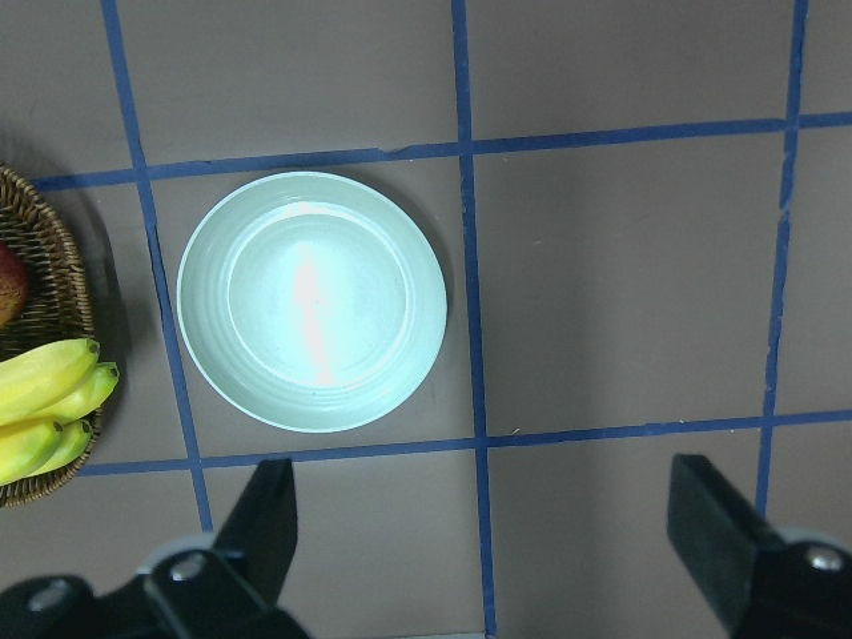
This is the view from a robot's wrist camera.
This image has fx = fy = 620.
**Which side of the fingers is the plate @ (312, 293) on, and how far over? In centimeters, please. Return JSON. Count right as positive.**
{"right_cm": -11}

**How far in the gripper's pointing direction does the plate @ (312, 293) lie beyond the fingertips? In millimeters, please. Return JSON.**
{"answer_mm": 317}

